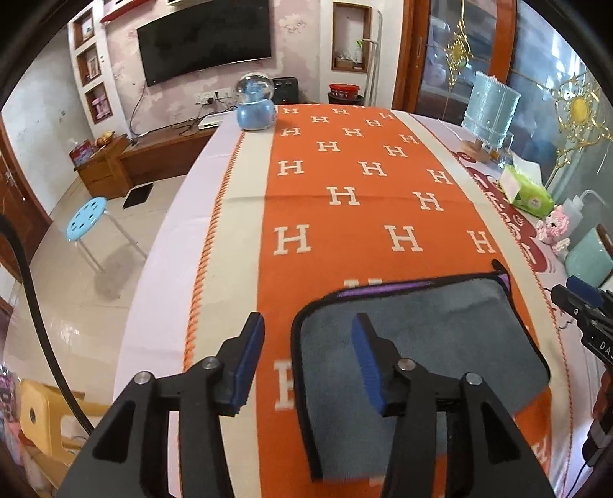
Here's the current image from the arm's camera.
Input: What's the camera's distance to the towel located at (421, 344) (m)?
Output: Around 0.203 m.
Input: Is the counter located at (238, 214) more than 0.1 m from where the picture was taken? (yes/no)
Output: yes
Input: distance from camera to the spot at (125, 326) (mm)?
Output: Close to 221 mm.
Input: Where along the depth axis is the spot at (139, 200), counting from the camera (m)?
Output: Roughly 1.572 m.
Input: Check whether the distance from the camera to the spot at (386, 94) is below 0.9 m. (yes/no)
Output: no
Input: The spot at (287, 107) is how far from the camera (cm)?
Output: Roughly 63.3 cm from the viewpoint.
